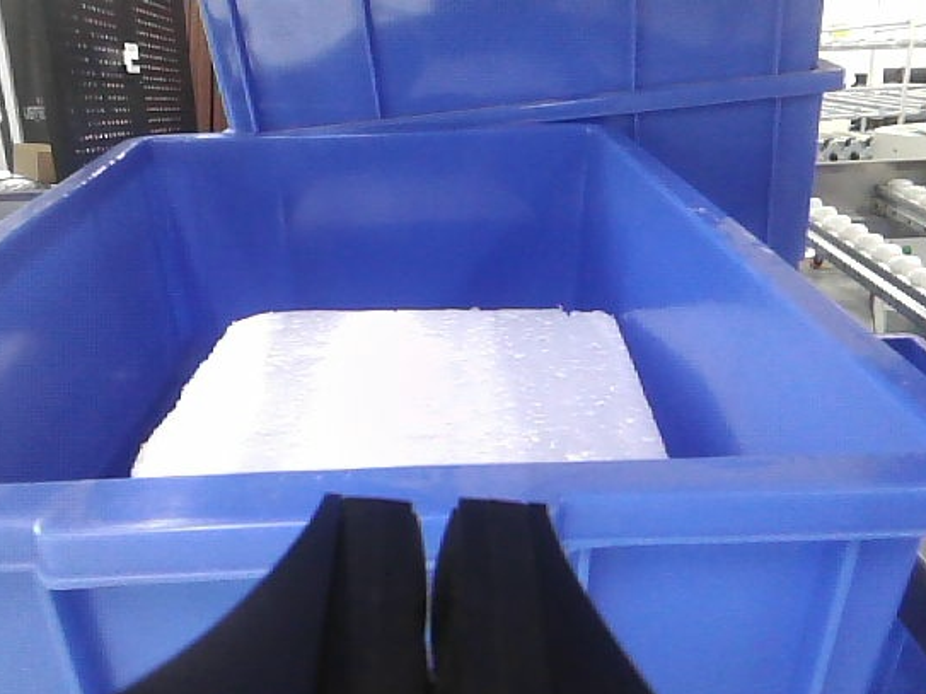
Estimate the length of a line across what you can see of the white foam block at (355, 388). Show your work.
Real size ~ 25.0 cm
Edge pixels: (180, 395), (638, 379)
Size in the image = sqrt((638 - 180)**2 + (395 - 379)**2) = 458 px
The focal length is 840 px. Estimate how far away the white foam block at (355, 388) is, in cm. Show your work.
Distance from the camera = focal length * real size / size in the image = 840 * 25.0 / 458 = 45.9 cm
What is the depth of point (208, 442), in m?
0.415
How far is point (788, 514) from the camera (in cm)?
19.9
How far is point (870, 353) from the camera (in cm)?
25.6
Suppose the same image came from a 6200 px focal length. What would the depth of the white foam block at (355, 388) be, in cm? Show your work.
Distance from the camera = focal length * real size / size in the image = 6200 * 25.0 / 458 = 338.4 cm
